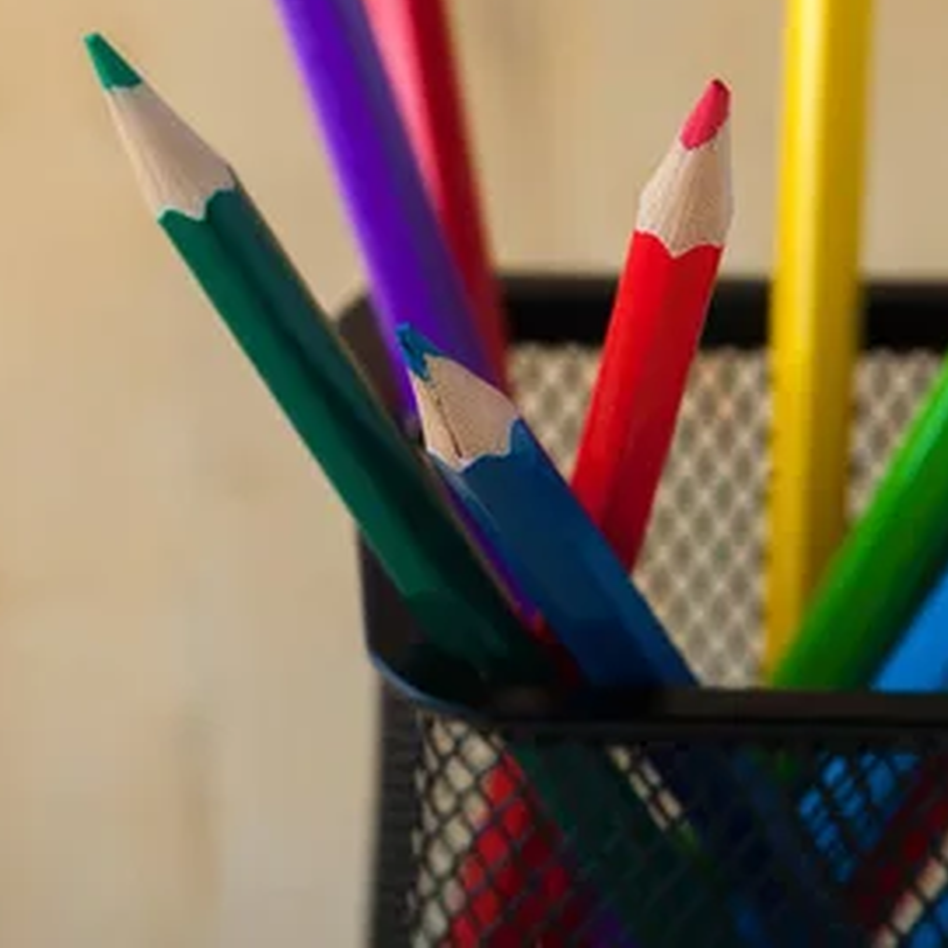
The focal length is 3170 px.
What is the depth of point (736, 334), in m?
0.330
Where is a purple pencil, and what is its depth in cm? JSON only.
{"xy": [348, 82], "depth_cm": 28.0}
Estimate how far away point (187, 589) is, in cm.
39.6
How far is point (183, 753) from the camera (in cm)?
38.2
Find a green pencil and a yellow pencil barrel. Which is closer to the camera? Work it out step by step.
Green pencil: at (313, 372), depth: about 25.1 cm
Yellow pencil barrel: at (823, 152), depth: about 29.6 cm
Depths: 25.1 < 29.6
Answer: green pencil
